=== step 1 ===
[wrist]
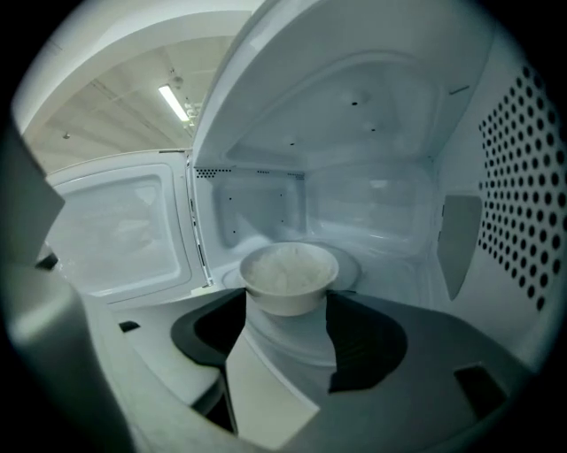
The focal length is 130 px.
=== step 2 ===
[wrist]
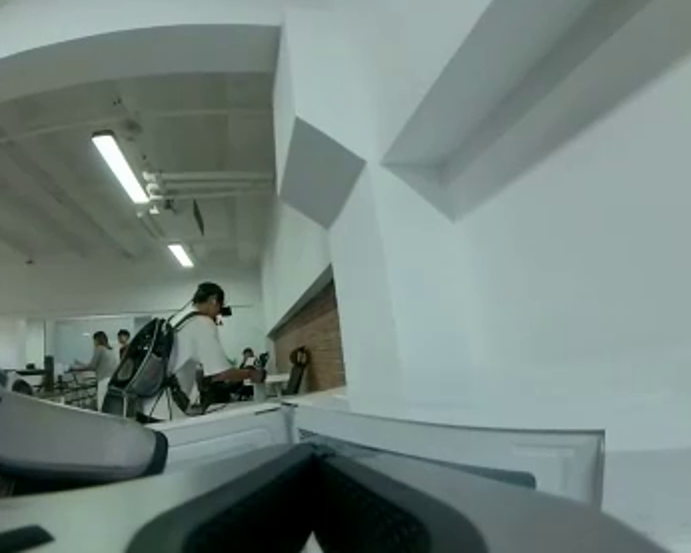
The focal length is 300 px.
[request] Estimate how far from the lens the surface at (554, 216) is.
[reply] 16.9 in
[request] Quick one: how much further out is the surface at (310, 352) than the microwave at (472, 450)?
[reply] 80.8 in
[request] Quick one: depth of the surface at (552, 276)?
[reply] 17.3 in
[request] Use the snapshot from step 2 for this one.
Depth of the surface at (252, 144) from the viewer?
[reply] 105.3 in
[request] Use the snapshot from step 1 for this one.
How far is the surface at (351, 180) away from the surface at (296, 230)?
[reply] 7.0 in
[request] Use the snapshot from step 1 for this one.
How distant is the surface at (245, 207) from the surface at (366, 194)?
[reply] 9.5 in
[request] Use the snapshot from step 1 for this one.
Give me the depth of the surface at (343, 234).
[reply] 11.8 in
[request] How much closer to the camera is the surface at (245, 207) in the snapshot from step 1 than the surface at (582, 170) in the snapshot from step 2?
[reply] 4.8 in
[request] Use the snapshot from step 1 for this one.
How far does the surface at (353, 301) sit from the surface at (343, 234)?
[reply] 10.0 in
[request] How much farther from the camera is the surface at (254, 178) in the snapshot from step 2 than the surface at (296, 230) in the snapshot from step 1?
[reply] 95.6 in
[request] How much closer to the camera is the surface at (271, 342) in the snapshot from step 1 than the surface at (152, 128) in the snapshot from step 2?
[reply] 85.1 in
